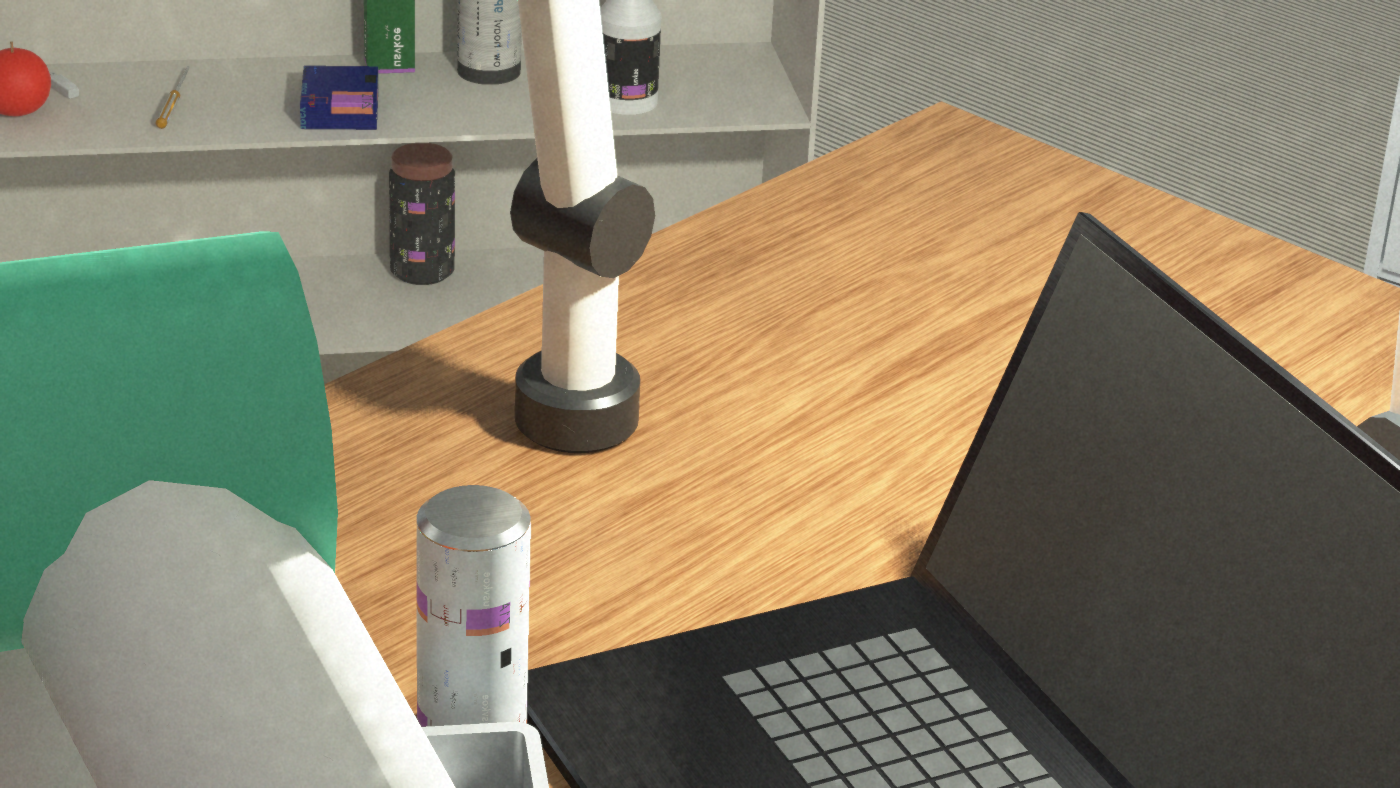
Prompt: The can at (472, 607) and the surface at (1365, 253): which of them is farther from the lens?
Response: The surface at (1365, 253).

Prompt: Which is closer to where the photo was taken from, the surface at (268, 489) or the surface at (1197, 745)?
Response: The surface at (268, 489).

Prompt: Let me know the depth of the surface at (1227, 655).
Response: 1.35 m.

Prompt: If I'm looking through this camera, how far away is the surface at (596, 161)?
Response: 1.58 m.

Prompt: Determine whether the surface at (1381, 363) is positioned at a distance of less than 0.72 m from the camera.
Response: Nope.

